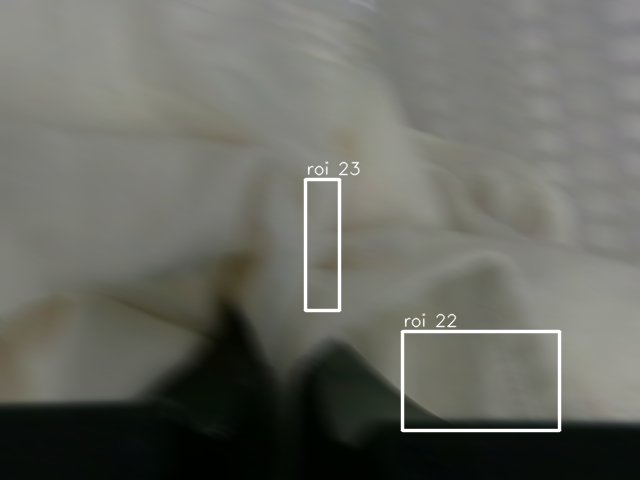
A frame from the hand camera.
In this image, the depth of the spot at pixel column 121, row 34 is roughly 13 cm.
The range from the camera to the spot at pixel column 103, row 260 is 11 cm.
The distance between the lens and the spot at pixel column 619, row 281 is 15 cm.
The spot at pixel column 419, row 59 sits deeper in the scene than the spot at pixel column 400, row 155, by 5 cm.
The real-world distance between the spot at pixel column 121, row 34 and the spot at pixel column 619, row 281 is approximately 14 cm.
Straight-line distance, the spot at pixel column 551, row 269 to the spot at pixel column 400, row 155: 5 cm.
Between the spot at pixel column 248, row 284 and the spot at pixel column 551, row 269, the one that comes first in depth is the spot at pixel column 248, row 284.
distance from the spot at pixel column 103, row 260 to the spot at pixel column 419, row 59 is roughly 14 cm
